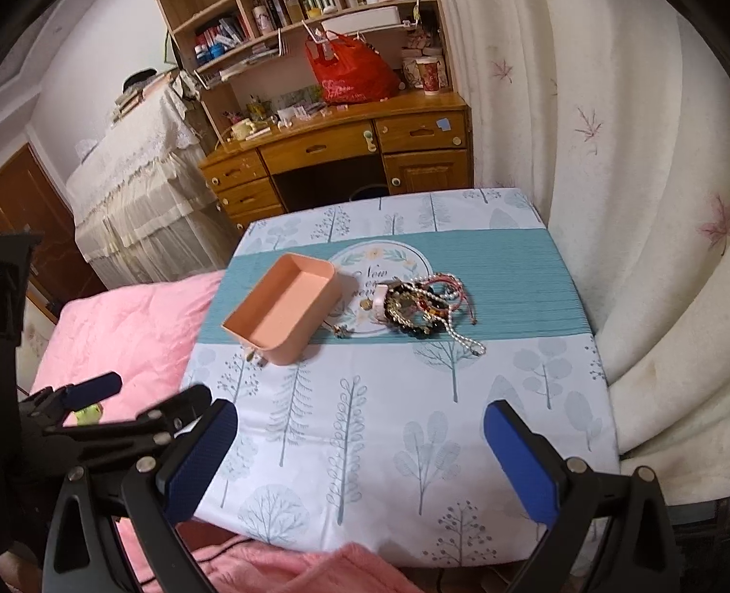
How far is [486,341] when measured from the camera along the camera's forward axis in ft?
1.185

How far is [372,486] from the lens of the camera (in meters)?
0.278

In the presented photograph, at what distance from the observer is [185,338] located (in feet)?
2.250

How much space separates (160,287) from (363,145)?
92.2cm

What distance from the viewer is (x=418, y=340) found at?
1.270 ft

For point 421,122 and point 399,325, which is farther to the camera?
point 421,122

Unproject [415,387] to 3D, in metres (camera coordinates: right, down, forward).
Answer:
(0.062, 0.111, 0.346)

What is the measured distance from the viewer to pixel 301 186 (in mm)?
1393

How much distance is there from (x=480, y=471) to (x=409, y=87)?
1463mm

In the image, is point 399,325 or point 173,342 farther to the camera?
point 173,342

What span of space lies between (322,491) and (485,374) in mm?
242

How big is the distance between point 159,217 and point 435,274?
148.2 cm

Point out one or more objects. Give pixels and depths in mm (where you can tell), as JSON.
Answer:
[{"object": "desk", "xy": [341, 153], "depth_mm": 1062}, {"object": "bench", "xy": [408, 417], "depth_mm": 323}, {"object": "curtain", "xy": [614, 187]}]

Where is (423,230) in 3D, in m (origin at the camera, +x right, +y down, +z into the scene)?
(0.108, -0.123, 0.528)

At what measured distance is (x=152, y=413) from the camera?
0.334 ft

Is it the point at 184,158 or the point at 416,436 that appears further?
the point at 184,158

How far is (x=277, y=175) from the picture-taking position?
1207 mm

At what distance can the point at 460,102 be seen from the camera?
85.8 centimetres
